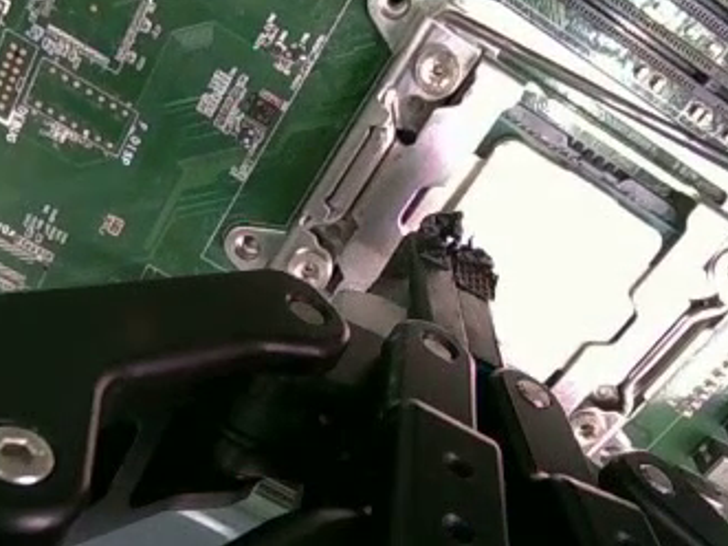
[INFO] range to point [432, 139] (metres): 0.16
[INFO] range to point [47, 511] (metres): 0.07
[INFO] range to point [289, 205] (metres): 0.18
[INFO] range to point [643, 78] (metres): 0.16
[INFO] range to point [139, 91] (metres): 0.17
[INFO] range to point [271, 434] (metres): 0.11
